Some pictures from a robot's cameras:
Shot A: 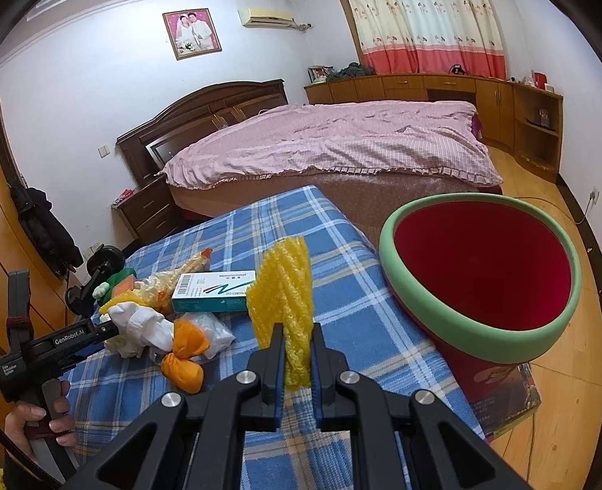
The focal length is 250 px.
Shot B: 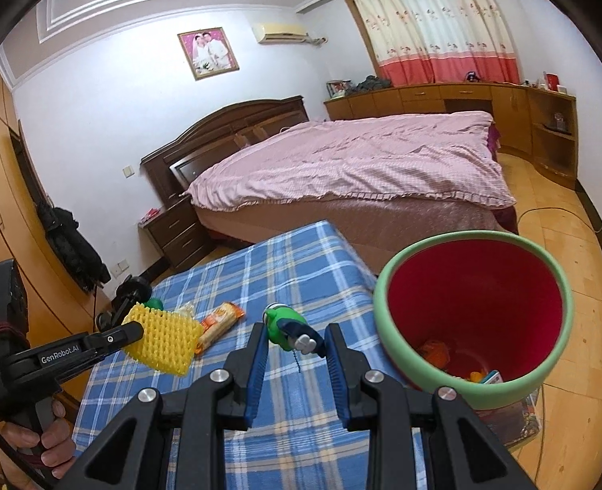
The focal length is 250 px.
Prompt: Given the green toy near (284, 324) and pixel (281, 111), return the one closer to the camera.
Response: green toy near (284, 324)

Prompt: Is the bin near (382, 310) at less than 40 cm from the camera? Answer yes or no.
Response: Yes.

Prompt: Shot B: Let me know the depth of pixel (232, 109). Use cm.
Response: 219.1

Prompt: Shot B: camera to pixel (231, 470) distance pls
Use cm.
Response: 15.2

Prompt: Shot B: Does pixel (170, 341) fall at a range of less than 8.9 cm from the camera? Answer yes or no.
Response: No.

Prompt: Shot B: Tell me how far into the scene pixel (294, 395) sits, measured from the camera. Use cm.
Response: 21.3

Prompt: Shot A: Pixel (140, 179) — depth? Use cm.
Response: 172.9

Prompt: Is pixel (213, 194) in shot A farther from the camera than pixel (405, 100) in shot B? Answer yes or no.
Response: No.

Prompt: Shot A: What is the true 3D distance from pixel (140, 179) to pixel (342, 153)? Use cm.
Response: 177.2

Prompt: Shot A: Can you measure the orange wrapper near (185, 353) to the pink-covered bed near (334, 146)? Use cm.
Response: 84.2

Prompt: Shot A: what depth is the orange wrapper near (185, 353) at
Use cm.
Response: 18.1

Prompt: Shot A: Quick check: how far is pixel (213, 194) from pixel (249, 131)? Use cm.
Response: 83.5

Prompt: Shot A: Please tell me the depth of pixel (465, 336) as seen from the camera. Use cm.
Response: 14.2

